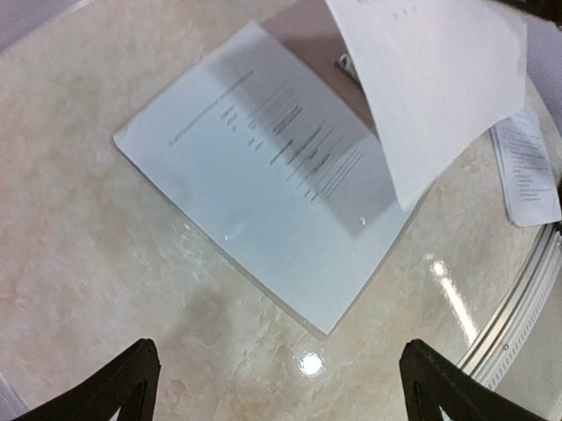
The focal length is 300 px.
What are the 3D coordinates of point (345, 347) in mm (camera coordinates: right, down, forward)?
(72, 153, 293)

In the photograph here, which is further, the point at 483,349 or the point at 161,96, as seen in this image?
the point at 483,349

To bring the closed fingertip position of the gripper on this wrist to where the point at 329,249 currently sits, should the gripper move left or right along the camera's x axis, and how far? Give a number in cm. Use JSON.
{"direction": "right", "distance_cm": 5.3}

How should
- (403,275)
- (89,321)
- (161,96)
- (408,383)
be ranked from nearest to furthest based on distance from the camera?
1. (408,383)
2. (89,321)
3. (161,96)
4. (403,275)

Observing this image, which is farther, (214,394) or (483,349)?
(483,349)

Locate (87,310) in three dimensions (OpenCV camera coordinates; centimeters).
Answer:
(-18.5, 10.1, 23.6)

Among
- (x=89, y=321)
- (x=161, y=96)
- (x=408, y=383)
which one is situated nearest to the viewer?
(x=408, y=383)

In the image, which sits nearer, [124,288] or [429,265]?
[124,288]

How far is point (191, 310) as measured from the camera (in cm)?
26.3

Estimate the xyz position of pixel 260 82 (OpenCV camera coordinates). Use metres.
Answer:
(-0.021, -0.139, 0.317)

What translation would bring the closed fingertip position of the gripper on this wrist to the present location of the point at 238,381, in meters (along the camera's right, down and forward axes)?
(-0.041, 0.122, 0.168)

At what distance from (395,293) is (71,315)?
13.73 inches

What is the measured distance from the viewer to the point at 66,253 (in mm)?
239

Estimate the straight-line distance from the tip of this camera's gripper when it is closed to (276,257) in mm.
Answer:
198

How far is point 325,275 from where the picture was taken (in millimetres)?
300

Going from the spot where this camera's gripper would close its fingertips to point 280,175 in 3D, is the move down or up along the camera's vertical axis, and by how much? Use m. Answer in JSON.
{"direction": "up", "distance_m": 0.083}

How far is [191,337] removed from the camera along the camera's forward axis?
10.17 inches

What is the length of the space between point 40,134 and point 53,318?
0.19 meters

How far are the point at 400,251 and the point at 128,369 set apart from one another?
0.32 meters

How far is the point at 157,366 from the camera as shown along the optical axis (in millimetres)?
93

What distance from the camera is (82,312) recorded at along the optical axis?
234mm

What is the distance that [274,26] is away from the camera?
0.34 metres

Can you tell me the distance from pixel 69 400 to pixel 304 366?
0.884 feet

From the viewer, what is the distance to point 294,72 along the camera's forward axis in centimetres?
33.1

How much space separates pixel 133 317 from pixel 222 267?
0.10 metres

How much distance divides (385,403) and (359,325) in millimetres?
117

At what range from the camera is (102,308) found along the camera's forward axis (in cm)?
24.1
